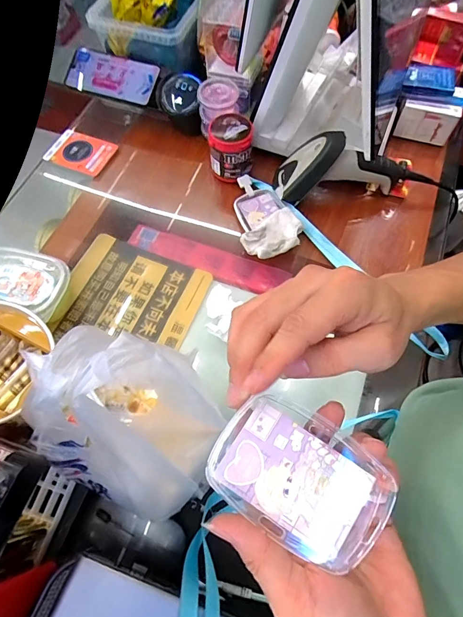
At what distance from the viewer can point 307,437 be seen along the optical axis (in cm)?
22.2

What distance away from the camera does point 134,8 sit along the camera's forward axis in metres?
0.56

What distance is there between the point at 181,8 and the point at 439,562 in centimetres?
76.7

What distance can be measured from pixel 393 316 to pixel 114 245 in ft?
1.51

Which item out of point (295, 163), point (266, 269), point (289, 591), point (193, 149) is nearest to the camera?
point (289, 591)

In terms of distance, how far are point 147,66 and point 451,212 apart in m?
0.55

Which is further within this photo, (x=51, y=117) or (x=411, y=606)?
(x=51, y=117)

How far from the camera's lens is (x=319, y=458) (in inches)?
8.59

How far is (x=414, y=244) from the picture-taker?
0.54 metres

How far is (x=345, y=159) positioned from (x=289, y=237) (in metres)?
0.14

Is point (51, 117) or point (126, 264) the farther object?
point (51, 117)

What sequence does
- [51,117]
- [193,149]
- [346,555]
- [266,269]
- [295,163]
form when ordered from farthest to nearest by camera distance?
[51,117] → [193,149] → [266,269] → [295,163] → [346,555]

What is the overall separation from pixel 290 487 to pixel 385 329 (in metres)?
0.11

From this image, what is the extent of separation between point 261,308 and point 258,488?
0.11 metres

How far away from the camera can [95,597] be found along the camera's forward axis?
0.28m

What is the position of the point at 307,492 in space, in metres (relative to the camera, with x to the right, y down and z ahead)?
(0.046, 0.111, 0.213)

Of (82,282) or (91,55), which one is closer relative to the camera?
(82,282)

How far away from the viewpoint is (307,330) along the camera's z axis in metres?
0.20

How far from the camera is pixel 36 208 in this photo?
6.761ft

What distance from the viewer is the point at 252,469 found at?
0.22 m

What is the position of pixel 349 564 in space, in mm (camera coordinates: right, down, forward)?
(65, 142, 194)

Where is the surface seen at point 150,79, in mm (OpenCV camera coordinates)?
(-129, -367, 588)

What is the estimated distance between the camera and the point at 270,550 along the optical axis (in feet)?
0.63
